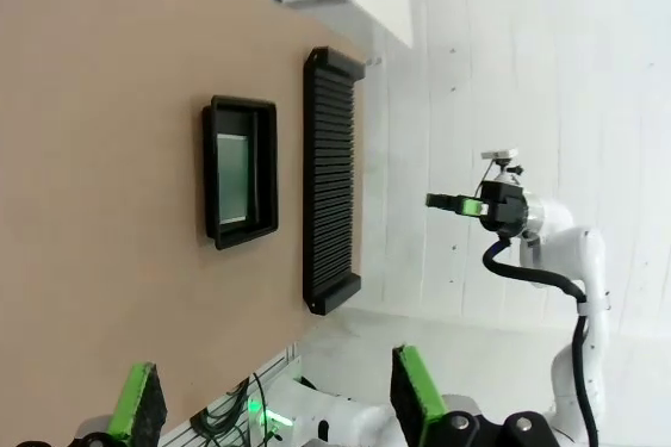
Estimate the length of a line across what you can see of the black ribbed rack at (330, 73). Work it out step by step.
Physical size ≈ 47.4 cm
Edges: (332, 309), (334, 50)
Apparent size = √((334 − 332)² + (309 − 50)²) = 259 px
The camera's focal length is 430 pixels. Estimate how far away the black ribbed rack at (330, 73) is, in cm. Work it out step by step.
Depth = focal length × physical size ÷ apparent size = 430 × 47.4 ÷ 259 = 78.7 cm
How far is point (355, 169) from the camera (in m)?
0.948
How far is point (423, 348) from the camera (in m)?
1.860
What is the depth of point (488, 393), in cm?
171.8
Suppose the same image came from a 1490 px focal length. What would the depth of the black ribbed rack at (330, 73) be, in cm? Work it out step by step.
Depth = focal length × physical size ÷ apparent size = 1490 × 47.4 ÷ 259 = 272.7 cm
